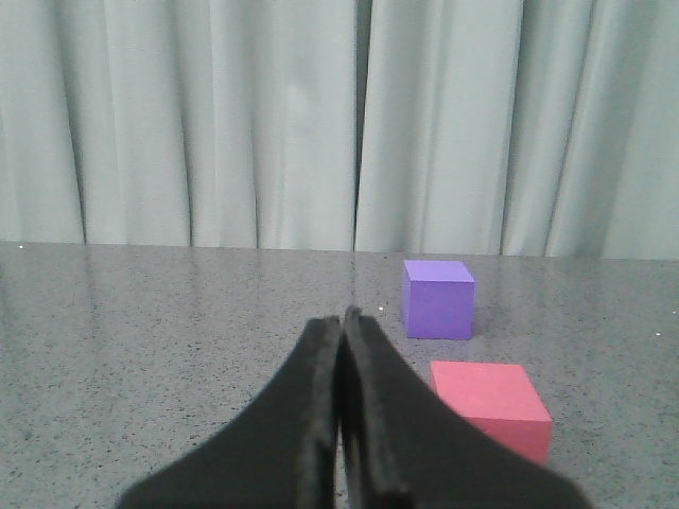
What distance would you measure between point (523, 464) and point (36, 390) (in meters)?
0.443

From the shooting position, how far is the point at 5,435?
1.172ft

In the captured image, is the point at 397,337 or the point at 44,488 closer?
the point at 44,488

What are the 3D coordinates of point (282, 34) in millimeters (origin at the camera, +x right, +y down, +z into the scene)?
(-77, -263, 698)

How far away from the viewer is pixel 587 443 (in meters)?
0.359

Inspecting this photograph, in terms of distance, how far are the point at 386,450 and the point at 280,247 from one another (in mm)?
718

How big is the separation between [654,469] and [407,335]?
0.223 m

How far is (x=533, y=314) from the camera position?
22.18 inches

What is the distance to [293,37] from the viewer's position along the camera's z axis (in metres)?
0.697

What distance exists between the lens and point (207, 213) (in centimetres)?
77.0

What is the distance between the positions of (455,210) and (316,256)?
0.210m

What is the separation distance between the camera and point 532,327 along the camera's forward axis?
0.532m

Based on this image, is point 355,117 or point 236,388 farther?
point 355,117

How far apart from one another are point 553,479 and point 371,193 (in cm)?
68.6

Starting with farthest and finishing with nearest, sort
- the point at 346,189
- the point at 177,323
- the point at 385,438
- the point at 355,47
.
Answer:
the point at 346,189 > the point at 355,47 > the point at 177,323 > the point at 385,438

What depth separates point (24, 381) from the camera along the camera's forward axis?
16.66 inches

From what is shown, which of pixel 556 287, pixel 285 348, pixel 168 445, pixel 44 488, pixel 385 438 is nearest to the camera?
pixel 385 438

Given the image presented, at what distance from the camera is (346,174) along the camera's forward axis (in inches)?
29.10

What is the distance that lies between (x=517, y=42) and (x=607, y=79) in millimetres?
131

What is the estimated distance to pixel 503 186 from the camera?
0.728 m

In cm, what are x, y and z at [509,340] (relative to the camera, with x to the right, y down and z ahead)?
(16.3, 10.6, 50.2)

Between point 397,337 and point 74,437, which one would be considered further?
point 397,337

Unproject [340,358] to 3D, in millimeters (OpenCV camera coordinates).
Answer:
(0, 26, 105)
